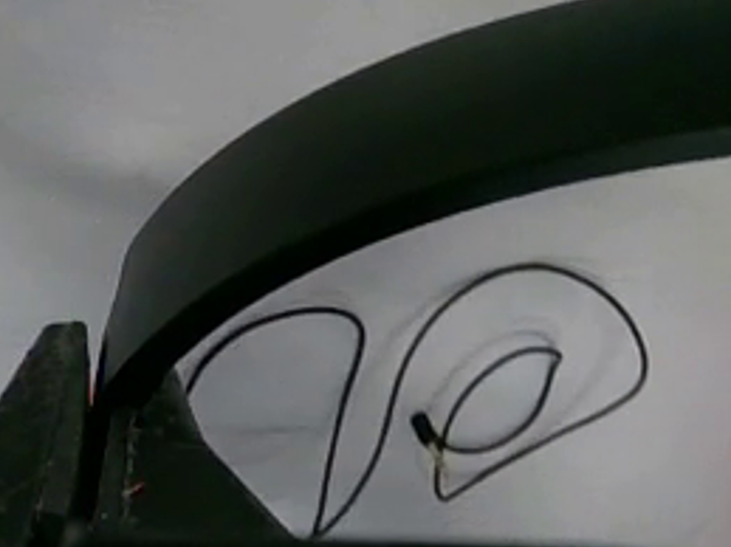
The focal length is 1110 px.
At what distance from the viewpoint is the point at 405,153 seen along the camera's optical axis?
98 millimetres

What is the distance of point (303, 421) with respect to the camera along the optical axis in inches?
16.66

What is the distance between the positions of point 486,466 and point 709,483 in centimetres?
17.6

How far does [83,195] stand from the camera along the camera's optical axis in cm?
31.2

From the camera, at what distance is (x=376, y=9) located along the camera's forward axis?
330 mm

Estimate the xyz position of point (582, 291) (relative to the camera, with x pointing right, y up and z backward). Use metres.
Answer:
(0.084, -0.007, -0.467)

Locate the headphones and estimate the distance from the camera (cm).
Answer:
(721,69), 8.9 cm

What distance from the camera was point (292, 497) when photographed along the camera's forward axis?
447mm

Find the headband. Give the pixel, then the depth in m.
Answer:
(325,181), 0.102 m

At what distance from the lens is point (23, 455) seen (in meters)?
0.096

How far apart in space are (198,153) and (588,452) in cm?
29.0

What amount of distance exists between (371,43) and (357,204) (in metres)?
0.246

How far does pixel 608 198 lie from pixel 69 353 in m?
0.337

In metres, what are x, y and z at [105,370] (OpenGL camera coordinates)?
(-0.027, -0.010, -0.114)

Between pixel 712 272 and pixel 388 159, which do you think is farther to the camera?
pixel 712 272

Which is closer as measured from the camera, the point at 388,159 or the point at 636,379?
the point at 388,159

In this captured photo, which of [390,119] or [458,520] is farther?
[458,520]

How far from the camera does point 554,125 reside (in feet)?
0.302

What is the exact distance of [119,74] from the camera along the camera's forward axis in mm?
296
